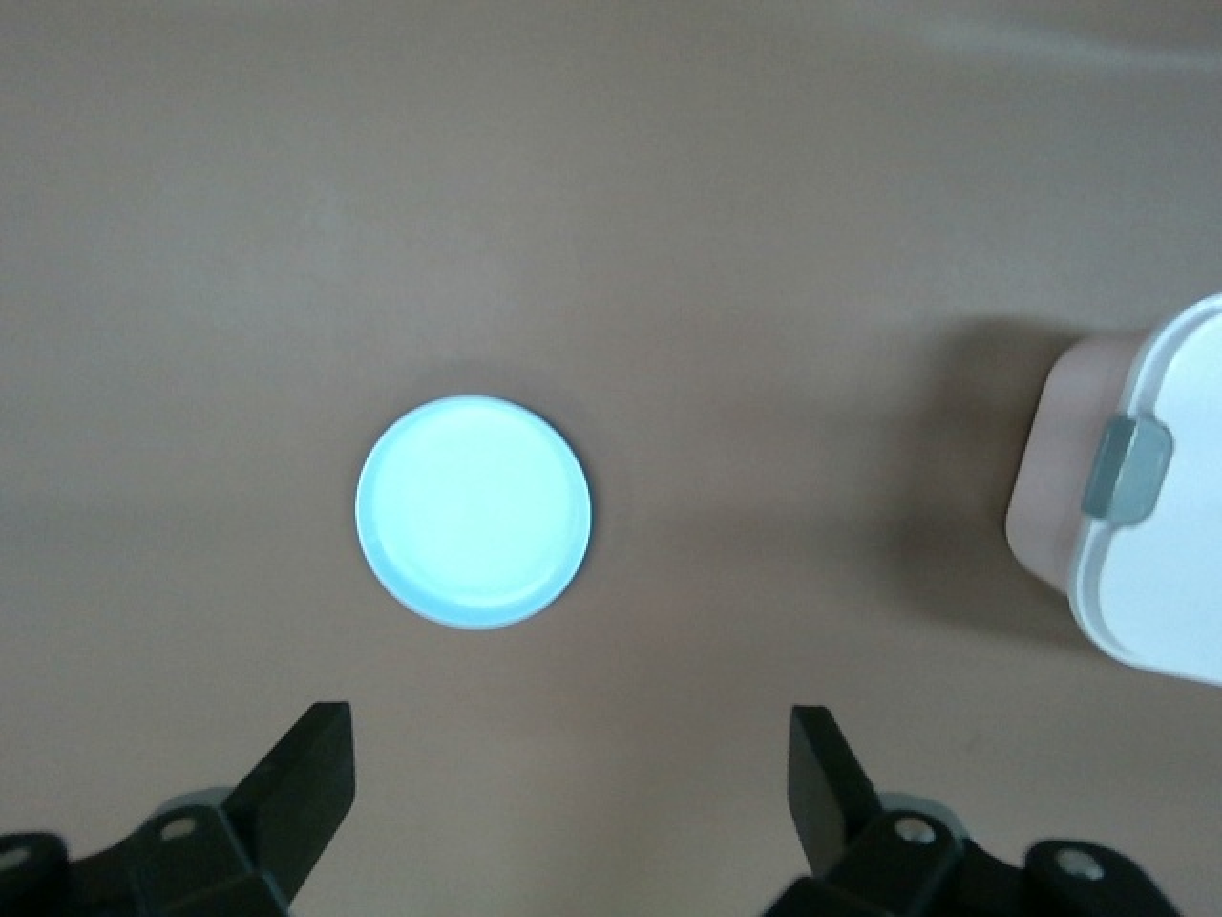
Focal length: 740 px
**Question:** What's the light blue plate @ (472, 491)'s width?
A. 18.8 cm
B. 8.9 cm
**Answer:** A

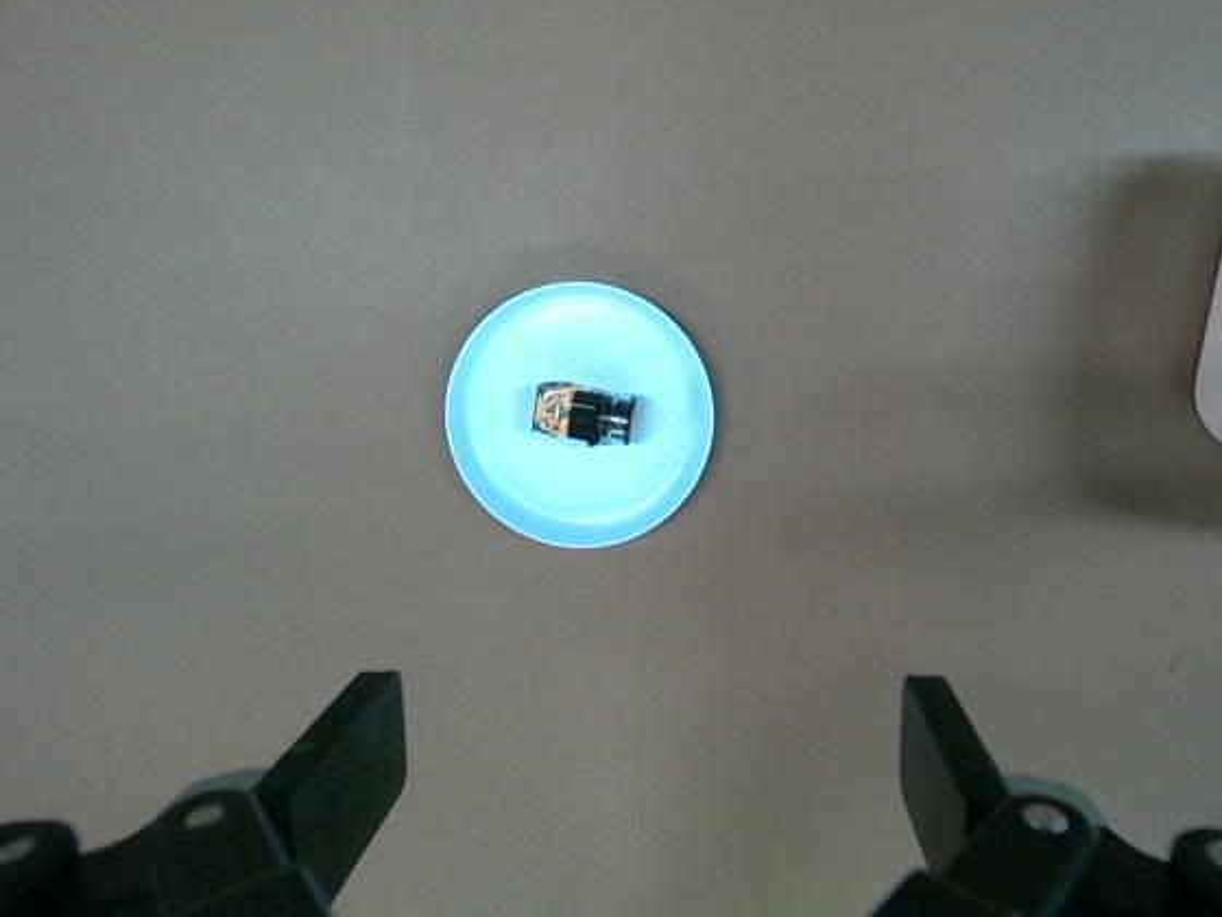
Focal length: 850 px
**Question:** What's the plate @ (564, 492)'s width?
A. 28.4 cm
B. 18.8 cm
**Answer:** B

